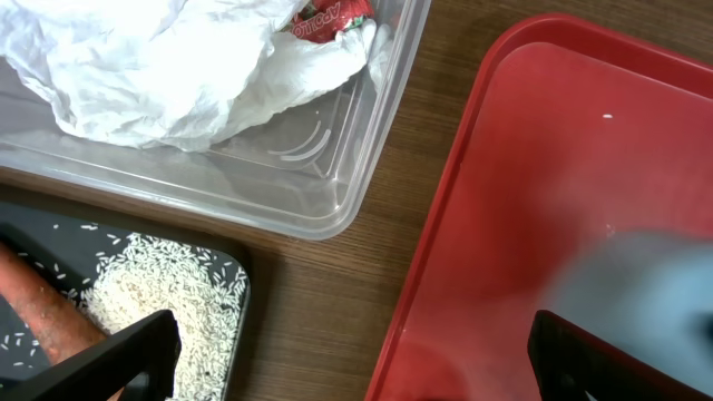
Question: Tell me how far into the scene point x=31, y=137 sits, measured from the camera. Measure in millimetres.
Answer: 219 millimetres

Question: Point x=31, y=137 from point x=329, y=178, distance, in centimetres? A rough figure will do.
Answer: 18 centimetres

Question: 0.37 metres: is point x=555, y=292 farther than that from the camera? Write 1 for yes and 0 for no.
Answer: 0

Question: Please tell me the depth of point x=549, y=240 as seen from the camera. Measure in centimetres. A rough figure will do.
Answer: 27 centimetres

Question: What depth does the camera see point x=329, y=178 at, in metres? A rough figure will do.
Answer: 0.25 metres

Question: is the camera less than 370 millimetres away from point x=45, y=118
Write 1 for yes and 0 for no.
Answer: 1

